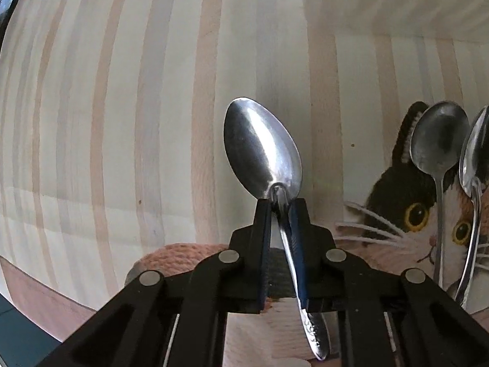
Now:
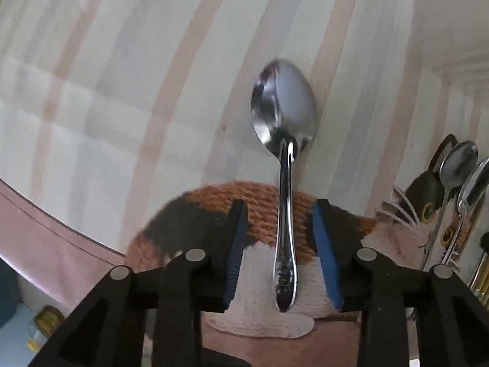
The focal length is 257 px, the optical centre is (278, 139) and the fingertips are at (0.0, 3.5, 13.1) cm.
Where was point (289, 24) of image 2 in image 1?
[160, 78]
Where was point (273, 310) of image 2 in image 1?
[256, 356]
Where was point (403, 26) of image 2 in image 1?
out of view
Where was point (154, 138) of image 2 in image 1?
[101, 225]
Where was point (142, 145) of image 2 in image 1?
[96, 233]
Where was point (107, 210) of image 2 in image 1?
[97, 290]
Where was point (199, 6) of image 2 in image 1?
[93, 101]
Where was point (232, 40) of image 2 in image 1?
[122, 120]
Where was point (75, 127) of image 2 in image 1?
[56, 228]
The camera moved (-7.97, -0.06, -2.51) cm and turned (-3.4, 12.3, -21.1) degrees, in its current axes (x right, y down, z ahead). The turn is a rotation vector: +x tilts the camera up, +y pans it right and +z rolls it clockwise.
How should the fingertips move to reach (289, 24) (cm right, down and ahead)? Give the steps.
Match in image 1: (160, 78)
Lens distortion: large, but it mostly cancels out here
Without the rotation = (160, 78) rotated by (3.4, -12.3, 21.1) degrees = (122, -2)
Shift in x = 122 - 289 = -167 px
Pixels from centre = 122 - 278 = -156 px
Depth = (focal length * move right - pixels from centre * move ahead) / shift = (257 * (-7.97) - (-156) * (-2.51)) / (-167) = (-2048.29 - 391.56) / (-167) = -2439.85 / (-167) = 14.6 cm
Right of the camera ~ 0.7 cm
Down from the camera ~ -7.0 cm
From the fingertips = (right, down, depth) - fingertips = (0.7, -7.0, 14.6) - (0.0, 3.5, 13.1) = (0.7, -10.5, 1.5) cm
Between the fingers? no
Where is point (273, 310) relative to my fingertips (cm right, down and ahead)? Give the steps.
Match in image 1: (256, 356)
Lens distortion: too large to triangulate
Depth by eye ~ 13.7 cm
Right of the camera ~ -0.3 cm
Down from the camera ~ 10.9 cm
From the fingertips = (right, down, depth) - fingertips = (-0.3, 10.9, 13.7) - (0.0, 3.5, 13.1) = (-0.3, 7.4, 0.6) cm
Between the fingers? no
